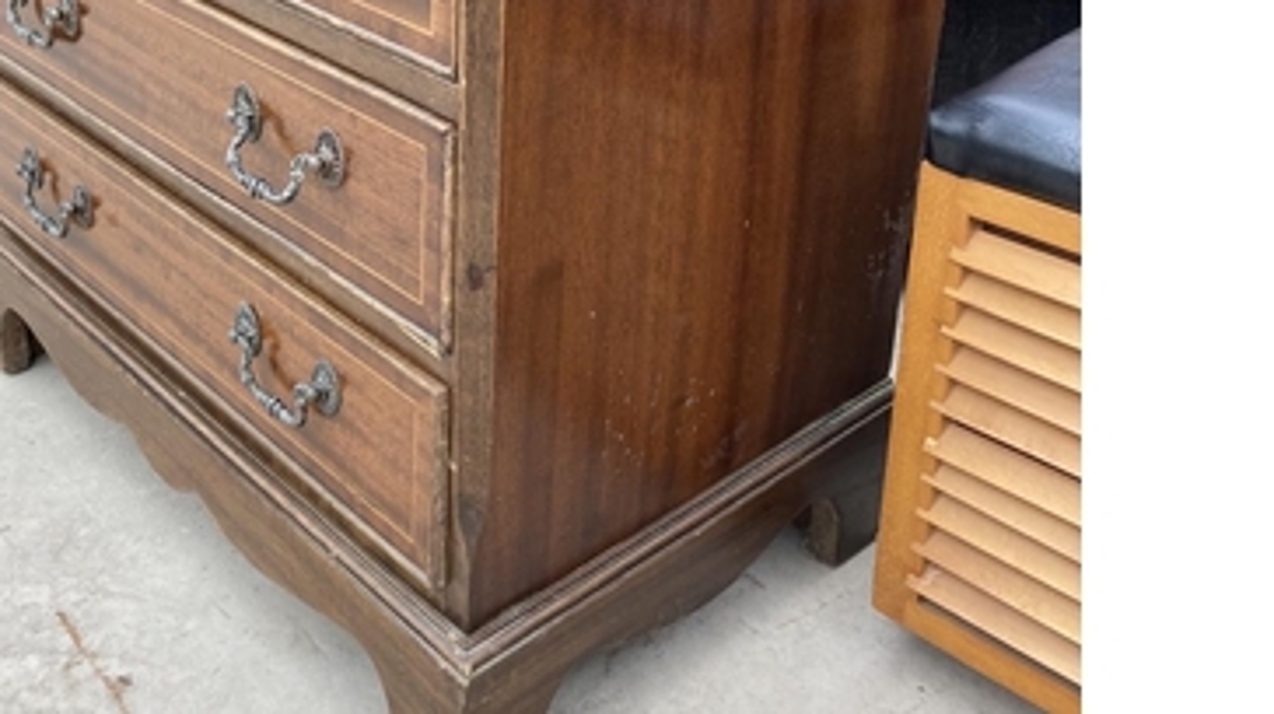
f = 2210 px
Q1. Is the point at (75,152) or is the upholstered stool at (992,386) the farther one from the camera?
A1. The point at (75,152)

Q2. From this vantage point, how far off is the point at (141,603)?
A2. 136.6 cm

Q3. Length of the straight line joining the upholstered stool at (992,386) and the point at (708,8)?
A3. 27.3 cm

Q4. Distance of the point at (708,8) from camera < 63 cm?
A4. No

